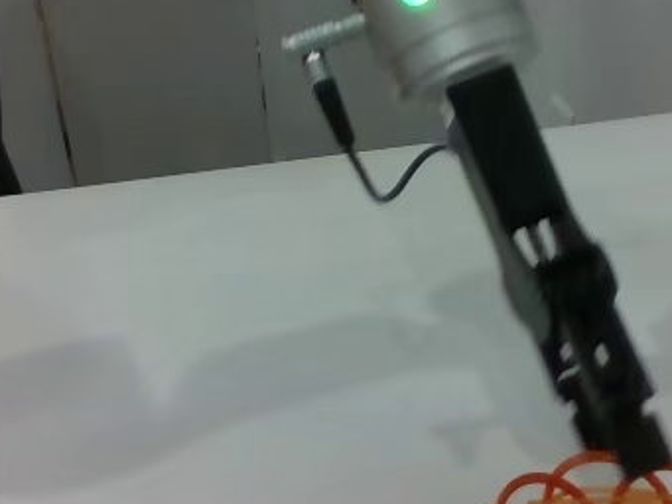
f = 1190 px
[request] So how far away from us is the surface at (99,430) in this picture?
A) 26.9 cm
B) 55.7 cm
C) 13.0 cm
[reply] B
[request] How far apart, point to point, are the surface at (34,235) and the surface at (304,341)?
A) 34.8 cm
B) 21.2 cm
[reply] B
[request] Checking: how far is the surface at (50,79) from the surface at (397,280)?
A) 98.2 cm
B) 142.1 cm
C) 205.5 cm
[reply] B
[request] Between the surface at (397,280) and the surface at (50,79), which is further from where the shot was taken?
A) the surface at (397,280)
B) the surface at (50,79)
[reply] B
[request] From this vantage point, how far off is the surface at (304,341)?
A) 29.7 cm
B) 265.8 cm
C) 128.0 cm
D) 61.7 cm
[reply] D
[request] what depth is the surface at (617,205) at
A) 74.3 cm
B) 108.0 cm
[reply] A
